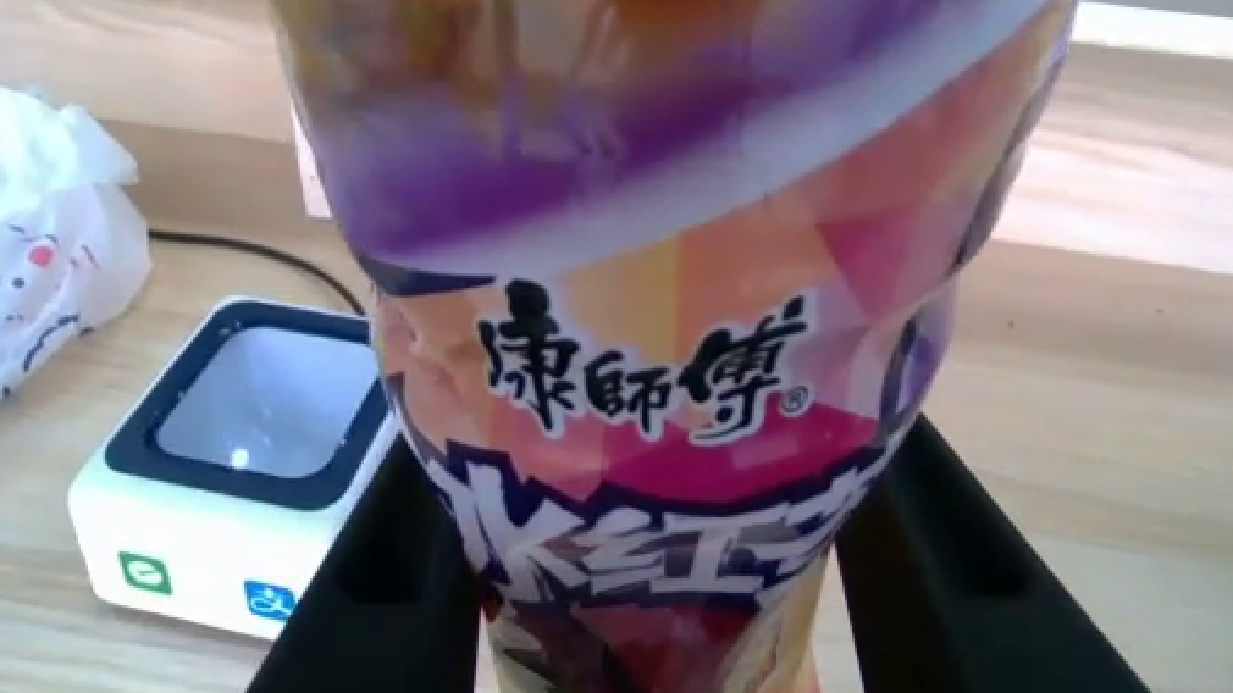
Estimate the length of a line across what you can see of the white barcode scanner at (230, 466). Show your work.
Actual size ≈ 12.6 cm
Opposite edges: (145, 608), (323, 314)
Size in the image = √((323 − 145)² + (608 − 314)²) = 344 px
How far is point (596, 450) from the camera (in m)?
0.07
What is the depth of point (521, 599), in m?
0.09
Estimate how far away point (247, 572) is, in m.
0.27
